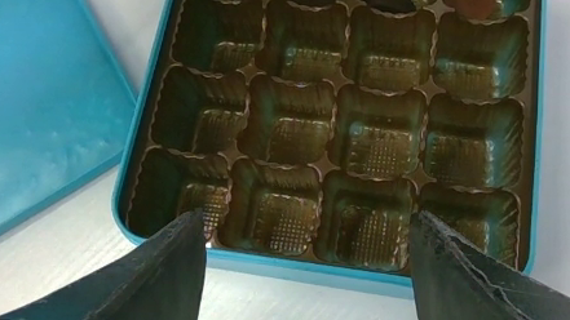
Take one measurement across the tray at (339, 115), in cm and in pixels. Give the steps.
True span ≈ 18.0 cm
Edges: (146, 80), (541, 107)
Span in the image = √((541 − 146)² + (107 − 80)²) = 396 px
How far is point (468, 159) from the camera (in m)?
0.289
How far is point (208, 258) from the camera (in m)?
0.245
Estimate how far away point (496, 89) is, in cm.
29.9
